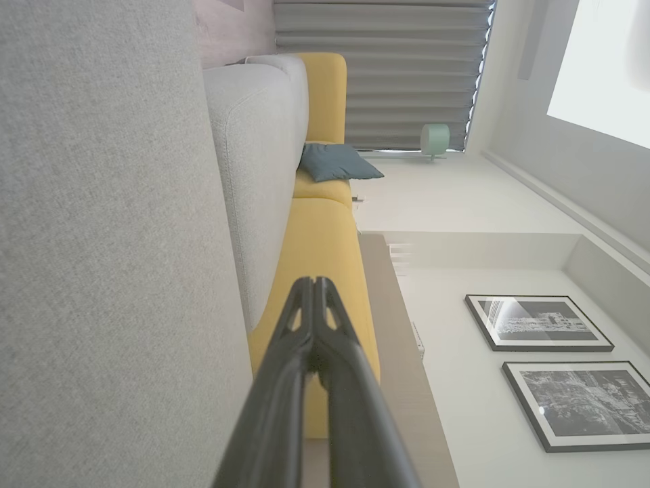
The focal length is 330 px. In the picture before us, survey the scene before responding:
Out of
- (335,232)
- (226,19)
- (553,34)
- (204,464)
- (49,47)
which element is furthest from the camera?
(553,34)

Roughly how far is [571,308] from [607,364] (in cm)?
42.2

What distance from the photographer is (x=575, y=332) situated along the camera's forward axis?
5.751 feet

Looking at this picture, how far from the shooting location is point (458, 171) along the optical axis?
3.25 metres

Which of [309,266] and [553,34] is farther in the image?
[553,34]

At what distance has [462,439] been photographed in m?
1.26

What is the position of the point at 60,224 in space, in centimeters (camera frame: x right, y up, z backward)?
(-13.0, 1.0, -15.5)

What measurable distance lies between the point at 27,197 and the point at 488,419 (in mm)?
1612

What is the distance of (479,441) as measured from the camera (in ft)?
4.09

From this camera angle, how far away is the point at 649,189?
1.97 meters

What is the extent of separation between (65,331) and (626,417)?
1.92 m

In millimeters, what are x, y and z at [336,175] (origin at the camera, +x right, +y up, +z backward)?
(64, 400, -1955)

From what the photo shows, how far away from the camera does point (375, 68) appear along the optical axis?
3419 mm

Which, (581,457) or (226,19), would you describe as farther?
(226,19)

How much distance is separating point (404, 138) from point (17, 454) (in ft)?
13.08

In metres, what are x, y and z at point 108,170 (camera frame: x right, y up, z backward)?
(-0.128, 0.044, -0.191)

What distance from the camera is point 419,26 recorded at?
3.24 m

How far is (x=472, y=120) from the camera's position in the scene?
366.7 cm

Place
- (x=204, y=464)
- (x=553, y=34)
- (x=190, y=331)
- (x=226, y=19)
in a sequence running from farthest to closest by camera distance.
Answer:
(x=553, y=34) → (x=226, y=19) → (x=204, y=464) → (x=190, y=331)

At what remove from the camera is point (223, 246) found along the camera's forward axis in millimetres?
418

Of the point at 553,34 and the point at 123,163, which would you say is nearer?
the point at 123,163

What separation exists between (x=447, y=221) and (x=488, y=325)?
0.77m

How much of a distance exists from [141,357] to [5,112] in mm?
161
